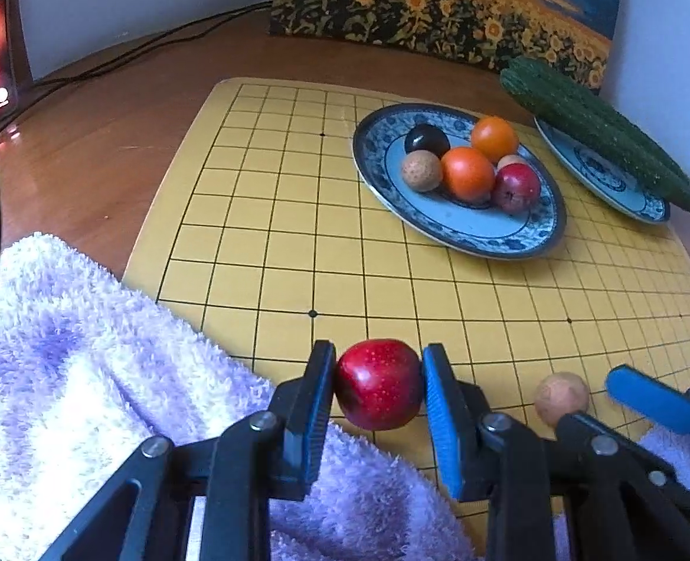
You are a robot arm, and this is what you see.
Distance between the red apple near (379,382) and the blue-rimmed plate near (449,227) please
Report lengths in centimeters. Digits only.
11.7
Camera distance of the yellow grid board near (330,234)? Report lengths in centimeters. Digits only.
18.2
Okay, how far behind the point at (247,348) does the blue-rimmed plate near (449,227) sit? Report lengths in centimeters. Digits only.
4.9
